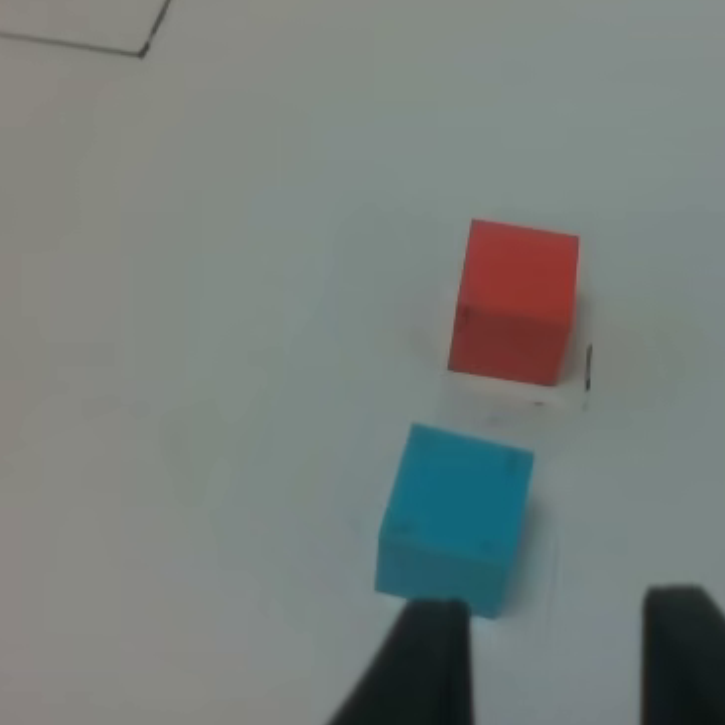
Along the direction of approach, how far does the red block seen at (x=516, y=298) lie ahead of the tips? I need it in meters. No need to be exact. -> Still 0.28 m.
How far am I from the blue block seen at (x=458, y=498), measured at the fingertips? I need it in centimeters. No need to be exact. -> Something like 24 cm.
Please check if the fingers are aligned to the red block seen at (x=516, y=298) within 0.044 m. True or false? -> false
